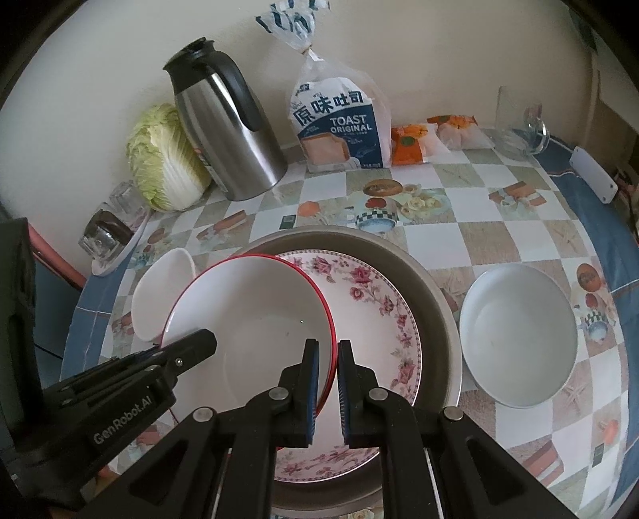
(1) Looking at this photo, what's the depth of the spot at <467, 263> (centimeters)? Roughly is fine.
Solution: Roughly 23 cm
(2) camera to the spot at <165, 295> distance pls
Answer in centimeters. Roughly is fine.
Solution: Roughly 29 cm
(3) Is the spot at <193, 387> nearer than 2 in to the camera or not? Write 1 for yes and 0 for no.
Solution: 0
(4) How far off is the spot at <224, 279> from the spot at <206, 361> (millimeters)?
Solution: Roughly 62 mm
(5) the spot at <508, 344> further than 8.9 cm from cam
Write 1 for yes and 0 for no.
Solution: 1
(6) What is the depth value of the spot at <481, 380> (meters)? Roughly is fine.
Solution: Roughly 0.15 m
